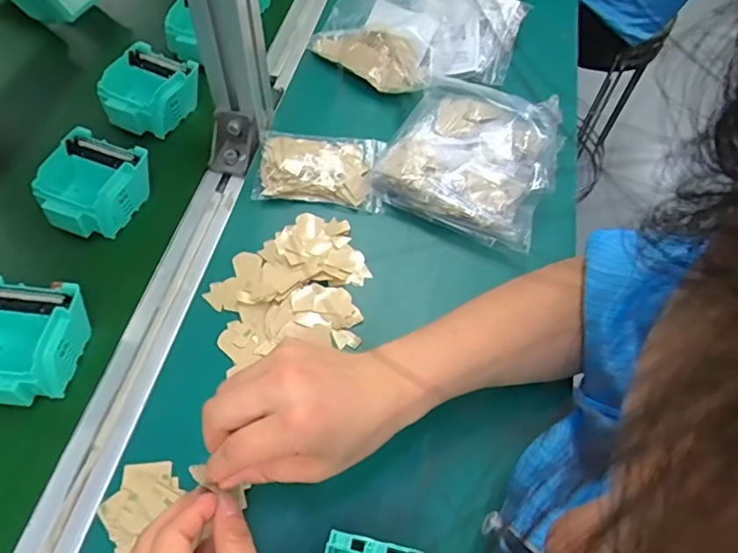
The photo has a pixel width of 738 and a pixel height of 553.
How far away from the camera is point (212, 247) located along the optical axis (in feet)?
1.485

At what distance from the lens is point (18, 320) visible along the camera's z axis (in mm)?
383

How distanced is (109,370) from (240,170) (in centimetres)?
20.7

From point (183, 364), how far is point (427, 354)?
18.5 cm

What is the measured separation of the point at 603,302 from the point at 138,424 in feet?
1.055

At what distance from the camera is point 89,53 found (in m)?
0.594

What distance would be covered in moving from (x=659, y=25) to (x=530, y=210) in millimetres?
715

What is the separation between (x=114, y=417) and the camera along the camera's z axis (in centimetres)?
37.6

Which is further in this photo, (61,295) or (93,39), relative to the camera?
(93,39)

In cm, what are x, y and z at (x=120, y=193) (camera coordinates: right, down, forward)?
(-20.6, -6.9, 44.6)

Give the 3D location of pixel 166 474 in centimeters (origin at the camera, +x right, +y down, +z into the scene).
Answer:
(-13.4, 13.1, 35.6)

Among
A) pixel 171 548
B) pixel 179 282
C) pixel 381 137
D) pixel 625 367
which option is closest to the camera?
pixel 171 548

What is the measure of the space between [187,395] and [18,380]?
0.355 feet

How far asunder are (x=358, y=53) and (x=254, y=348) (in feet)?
1.067

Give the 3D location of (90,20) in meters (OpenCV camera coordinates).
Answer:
(-0.318, -0.292, 0.613)

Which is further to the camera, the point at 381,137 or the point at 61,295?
the point at 381,137

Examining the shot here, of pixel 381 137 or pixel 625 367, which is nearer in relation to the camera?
pixel 625 367

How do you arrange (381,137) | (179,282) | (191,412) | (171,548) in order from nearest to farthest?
(171,548), (191,412), (179,282), (381,137)

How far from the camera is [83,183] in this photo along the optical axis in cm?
46.9

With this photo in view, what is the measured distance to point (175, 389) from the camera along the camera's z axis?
38.8 cm

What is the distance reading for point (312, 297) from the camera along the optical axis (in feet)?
1.408

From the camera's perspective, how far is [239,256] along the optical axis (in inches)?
17.64

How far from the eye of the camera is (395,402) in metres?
0.303
